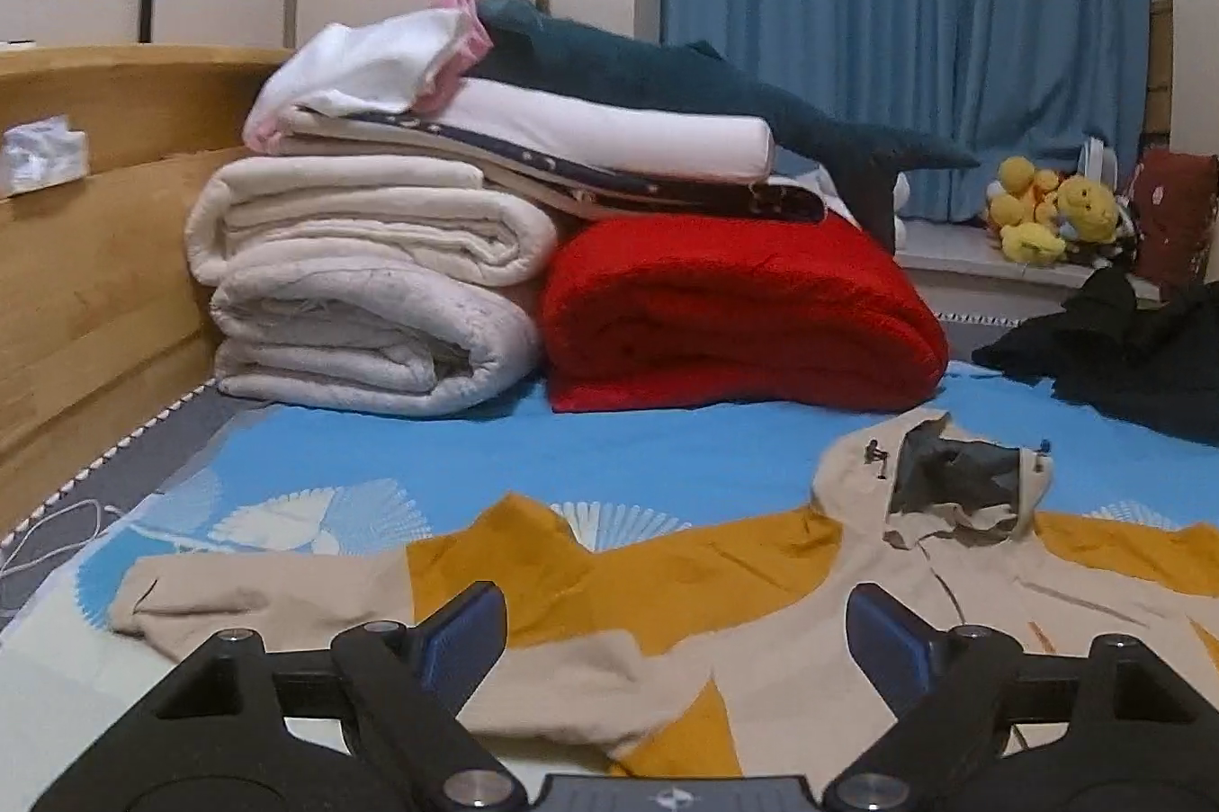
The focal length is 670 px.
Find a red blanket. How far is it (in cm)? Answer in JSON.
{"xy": [660, 311], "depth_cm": 89.0}
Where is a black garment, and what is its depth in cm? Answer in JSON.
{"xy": [1205, 369], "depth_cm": 91.2}
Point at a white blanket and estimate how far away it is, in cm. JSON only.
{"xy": [420, 206], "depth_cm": 89.0}
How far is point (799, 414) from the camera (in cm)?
95.3
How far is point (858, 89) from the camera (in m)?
1.883
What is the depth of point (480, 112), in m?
0.922
